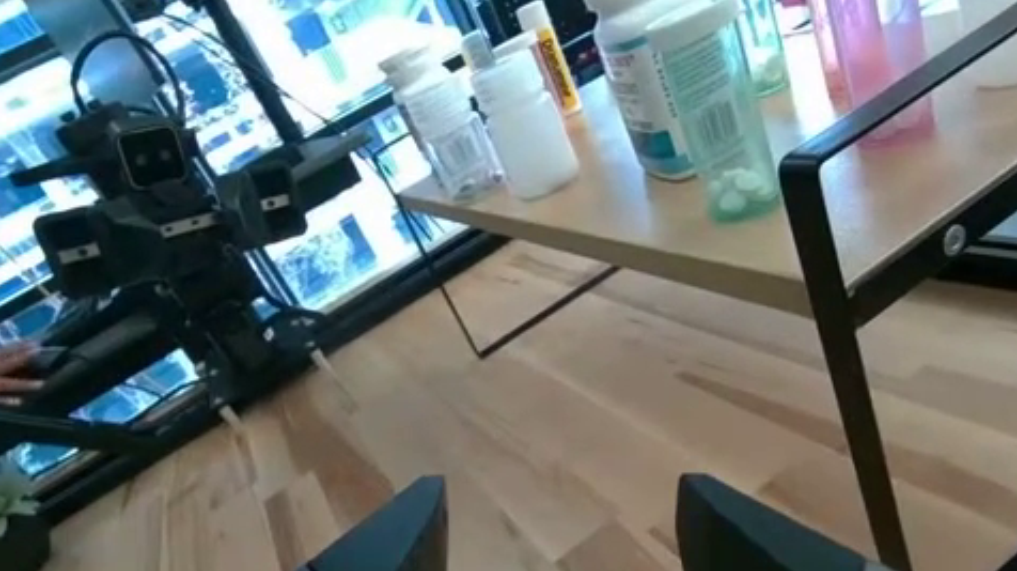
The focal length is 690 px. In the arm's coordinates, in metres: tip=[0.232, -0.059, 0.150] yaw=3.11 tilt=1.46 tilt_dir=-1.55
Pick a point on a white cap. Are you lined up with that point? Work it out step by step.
White cap: pixel (667, 39)
Going straight down, the gripper lands: below the picture
Gap right in the picture ≈ 0.067 m
Gap up in the picture ≈ 0.180 m
Picture right, in the arm's axes = (cos(yaw), sin(yaw)) = (cos(3.11), sin(3.11)) = (-1.000, 0.032)
Picture up, in the arm's axes = (-sin(yaw), cos(yaw)) = (-0.032, -1.000)
Move = gap right × picture right + gap up × picture up = 0.067 × (-1.000, 0.032) + 0.180 × (-0.032, -1.000) = (-0.073, -0.178) m
New position = tip + move = (0.232, -0.059) + (-0.073, -0.178) = (0.159, -0.237) m
Length of the move = √((-0.073)² + (-0.178)²) = 0.192 m
Lined up (within 0.02 m)? 0.192 ≥ 0.02, so no
